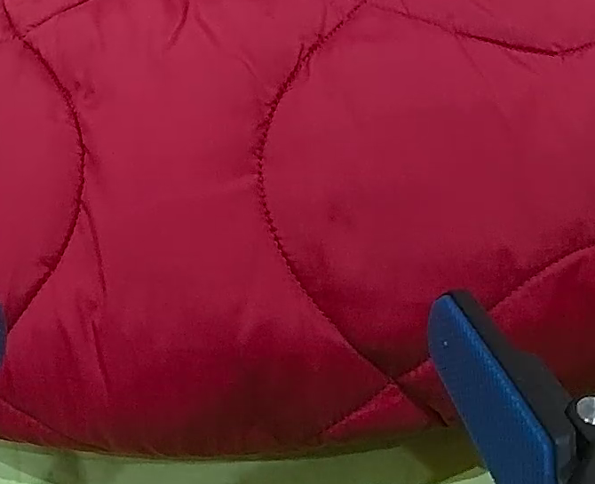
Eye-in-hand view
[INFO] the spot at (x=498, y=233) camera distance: 15.4 cm.
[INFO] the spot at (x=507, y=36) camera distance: 18.2 cm.
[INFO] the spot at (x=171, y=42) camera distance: 18.1 cm.
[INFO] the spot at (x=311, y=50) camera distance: 17.7 cm.
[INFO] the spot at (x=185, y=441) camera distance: 16.2 cm.
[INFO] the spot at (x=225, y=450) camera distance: 16.7 cm.
